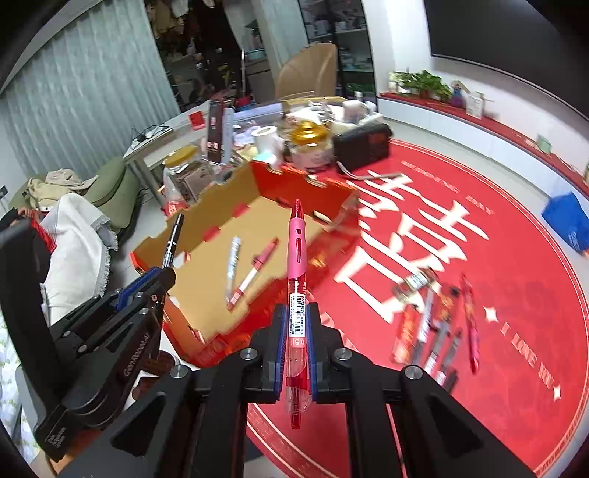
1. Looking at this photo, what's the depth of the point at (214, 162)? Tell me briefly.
Somewhere near 49.2 centimetres.
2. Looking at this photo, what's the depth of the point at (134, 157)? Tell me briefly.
Somewhere near 101.5 centimetres.
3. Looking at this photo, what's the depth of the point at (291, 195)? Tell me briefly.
Somewhere near 39.5 centimetres.
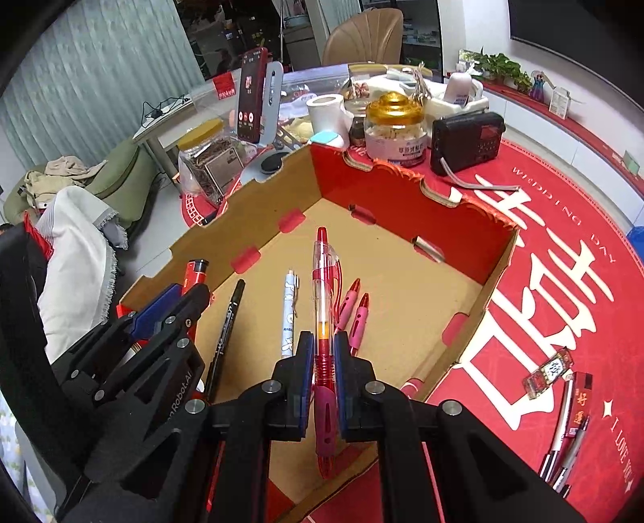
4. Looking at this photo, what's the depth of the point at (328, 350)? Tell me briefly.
Somewhere near 11.5 centimetres.
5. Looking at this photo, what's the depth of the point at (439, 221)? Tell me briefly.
Somewhere near 20.8 centimetres.
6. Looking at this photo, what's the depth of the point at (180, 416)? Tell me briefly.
Somewhere near 5.7 centimetres.
